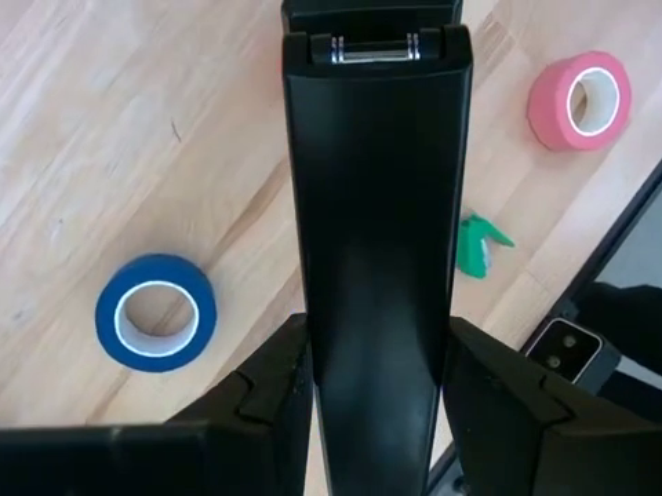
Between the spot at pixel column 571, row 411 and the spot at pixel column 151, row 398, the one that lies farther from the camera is the spot at pixel column 151, row 398.
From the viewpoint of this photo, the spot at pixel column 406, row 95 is 0.067 meters away.
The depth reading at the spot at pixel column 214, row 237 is 0.256 meters.
